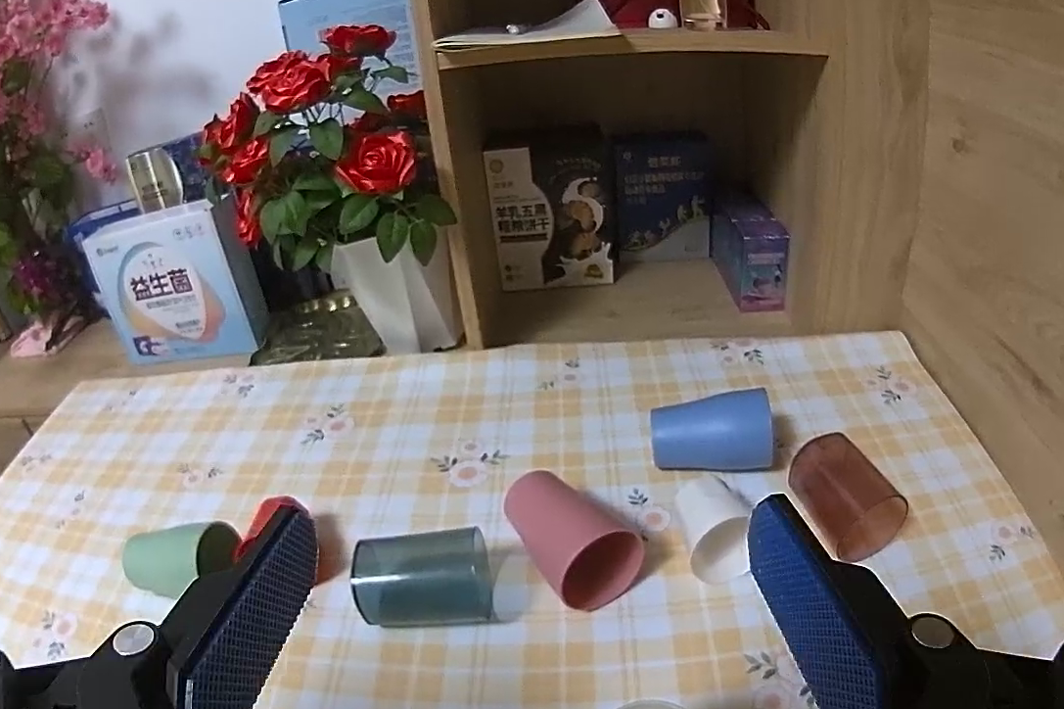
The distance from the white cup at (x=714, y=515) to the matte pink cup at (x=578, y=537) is 101 mm.
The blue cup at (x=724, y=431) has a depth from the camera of 493 mm.
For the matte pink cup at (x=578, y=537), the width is 63 mm.
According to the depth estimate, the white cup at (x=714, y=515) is 411 mm from the camera.
